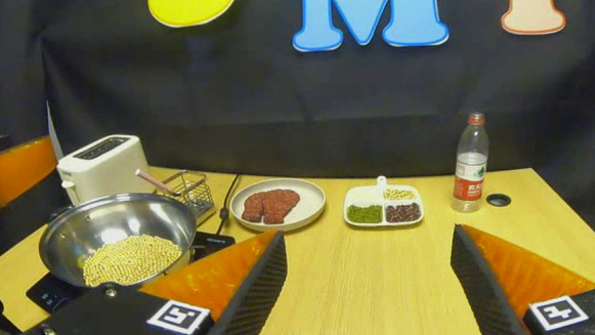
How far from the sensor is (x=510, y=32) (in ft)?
1.822

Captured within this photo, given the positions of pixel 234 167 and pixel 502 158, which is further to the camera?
pixel 234 167

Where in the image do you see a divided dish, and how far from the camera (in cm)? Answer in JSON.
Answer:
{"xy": [383, 207], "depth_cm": 66.4}

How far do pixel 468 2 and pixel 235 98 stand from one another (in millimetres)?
615

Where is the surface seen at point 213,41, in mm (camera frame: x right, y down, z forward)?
(-222, -339, 749)

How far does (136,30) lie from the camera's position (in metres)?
0.782

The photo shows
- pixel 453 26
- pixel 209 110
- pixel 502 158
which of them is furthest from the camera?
pixel 209 110

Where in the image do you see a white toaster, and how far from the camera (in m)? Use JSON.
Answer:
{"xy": [101, 164], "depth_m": 0.640}

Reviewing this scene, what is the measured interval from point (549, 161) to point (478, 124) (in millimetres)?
334

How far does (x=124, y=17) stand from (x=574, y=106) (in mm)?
1244

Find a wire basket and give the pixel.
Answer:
[189,193]

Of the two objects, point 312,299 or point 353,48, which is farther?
point 353,48

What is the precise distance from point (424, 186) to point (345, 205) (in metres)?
0.201

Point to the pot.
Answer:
(118, 225)

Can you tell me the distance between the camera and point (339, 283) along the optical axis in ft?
1.632

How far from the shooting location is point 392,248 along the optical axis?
0.555 metres

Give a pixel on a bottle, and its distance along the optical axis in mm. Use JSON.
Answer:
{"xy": [469, 162], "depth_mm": 557}

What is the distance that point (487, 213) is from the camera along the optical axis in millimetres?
578

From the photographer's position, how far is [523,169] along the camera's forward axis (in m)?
0.692

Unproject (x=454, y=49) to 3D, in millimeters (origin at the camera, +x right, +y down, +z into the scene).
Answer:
(338, -283, 612)

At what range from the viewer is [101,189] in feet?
2.097

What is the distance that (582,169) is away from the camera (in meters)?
0.610
